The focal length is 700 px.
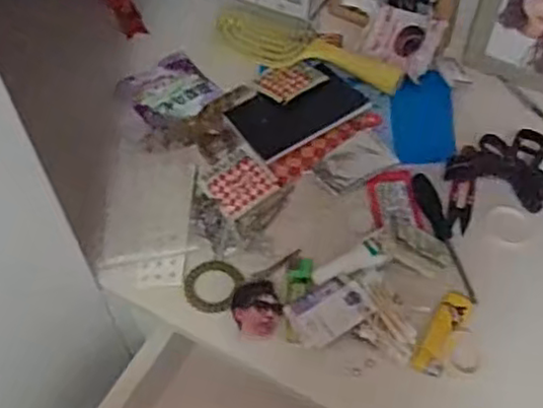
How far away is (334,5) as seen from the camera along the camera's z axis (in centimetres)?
81.8

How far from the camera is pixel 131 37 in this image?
2.648ft

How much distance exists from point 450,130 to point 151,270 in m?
0.33

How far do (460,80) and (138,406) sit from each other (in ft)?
1.54

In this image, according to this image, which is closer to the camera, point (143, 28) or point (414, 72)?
point (414, 72)

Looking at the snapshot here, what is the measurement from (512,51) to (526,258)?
0.794ft

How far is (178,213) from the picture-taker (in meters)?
0.66

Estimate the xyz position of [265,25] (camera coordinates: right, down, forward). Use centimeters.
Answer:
(-0.6, -20.4, 79.8)

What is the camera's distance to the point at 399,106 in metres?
0.73

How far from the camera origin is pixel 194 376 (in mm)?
694

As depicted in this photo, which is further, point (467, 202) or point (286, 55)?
point (286, 55)

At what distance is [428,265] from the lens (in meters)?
0.61

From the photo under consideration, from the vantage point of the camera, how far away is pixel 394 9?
2.490 ft

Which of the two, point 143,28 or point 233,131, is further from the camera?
point 143,28

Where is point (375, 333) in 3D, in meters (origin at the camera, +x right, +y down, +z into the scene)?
(0.087, 0.108, 0.579)

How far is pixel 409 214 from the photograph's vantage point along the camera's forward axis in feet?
2.14

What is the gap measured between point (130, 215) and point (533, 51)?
0.45 metres

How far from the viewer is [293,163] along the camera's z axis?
68.6 cm

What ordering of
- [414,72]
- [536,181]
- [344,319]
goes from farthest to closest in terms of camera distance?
[414,72]
[536,181]
[344,319]

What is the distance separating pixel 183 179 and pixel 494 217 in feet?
0.98

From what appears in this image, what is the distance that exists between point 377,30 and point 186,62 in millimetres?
213

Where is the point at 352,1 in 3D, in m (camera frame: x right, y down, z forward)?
(0.094, -0.237, 0.813)

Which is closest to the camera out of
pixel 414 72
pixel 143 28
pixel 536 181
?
pixel 536 181
